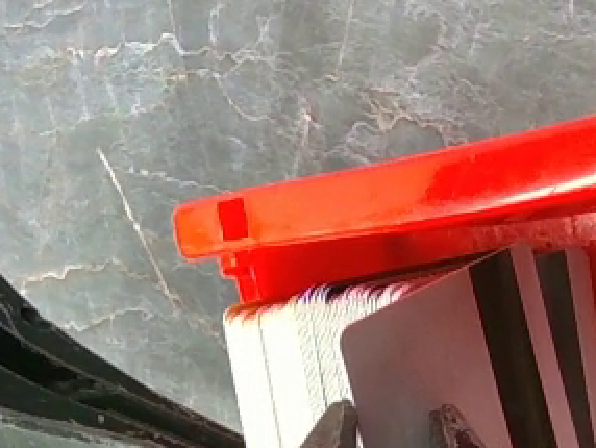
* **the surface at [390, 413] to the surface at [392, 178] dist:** 0.040 meters
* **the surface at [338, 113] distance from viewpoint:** 0.229 meters
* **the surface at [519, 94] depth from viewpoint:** 0.190 meters
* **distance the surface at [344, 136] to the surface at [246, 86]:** 0.041 meters
